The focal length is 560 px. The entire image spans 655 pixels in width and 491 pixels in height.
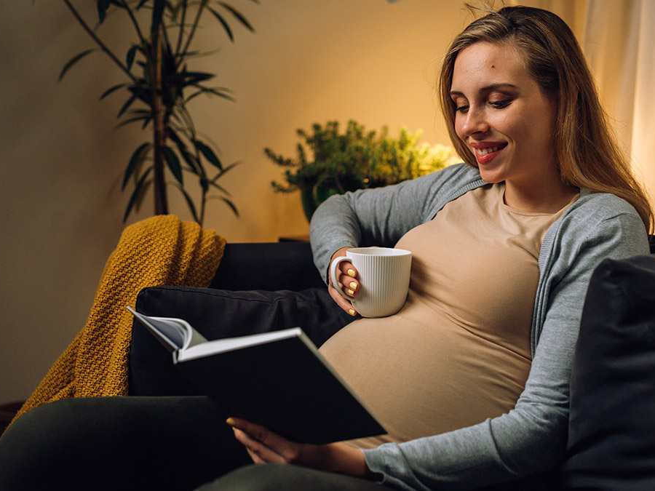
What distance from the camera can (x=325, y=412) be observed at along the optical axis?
1.88ft

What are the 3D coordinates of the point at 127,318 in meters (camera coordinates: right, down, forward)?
(-0.38, 0.14, 1.11)

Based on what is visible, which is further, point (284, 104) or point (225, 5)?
point (284, 104)

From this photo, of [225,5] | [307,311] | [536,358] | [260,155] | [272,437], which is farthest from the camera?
[260,155]

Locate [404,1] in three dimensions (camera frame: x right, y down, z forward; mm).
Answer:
(361, -1142, 2618)

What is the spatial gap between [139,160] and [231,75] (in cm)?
62

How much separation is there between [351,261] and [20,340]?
152cm

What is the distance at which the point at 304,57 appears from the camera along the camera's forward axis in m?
2.45

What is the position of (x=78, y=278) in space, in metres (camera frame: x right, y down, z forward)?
(-0.90, 0.12, 2.08)

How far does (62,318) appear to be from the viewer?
2057mm

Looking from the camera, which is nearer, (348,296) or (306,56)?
(348,296)

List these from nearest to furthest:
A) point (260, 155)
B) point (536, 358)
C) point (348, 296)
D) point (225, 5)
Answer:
point (536, 358)
point (348, 296)
point (225, 5)
point (260, 155)

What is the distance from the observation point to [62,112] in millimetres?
1970

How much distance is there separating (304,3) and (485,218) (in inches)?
69.0

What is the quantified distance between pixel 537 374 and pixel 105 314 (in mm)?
804

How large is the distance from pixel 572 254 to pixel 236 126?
1787 millimetres

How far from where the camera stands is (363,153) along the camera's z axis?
174cm

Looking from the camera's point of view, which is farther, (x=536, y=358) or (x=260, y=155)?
(x=260, y=155)

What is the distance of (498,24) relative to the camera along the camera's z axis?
3.11ft

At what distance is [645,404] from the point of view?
0.62 meters

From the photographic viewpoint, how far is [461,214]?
1.06 meters

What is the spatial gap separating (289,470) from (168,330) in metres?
0.21

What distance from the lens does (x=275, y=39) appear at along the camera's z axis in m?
2.39
